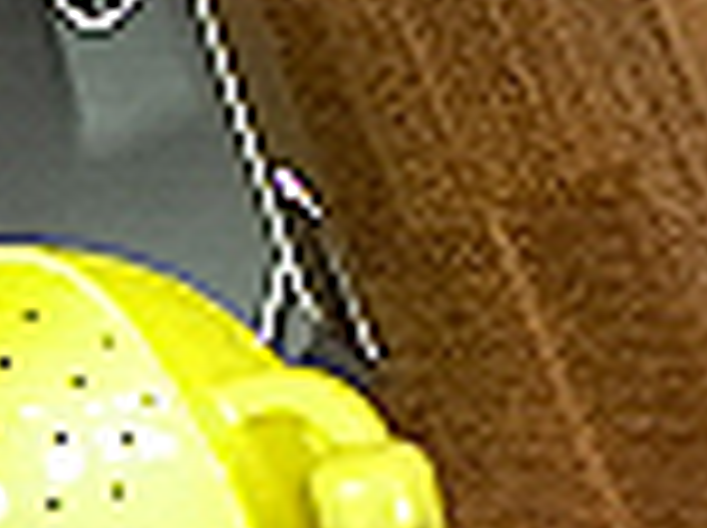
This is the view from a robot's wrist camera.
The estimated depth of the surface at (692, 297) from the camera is 71.8 cm.
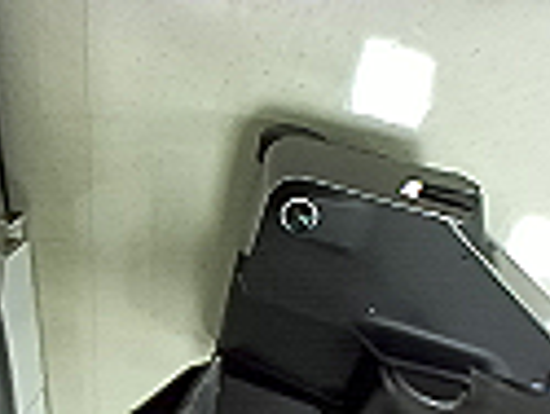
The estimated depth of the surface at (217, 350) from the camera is 77.7 cm.
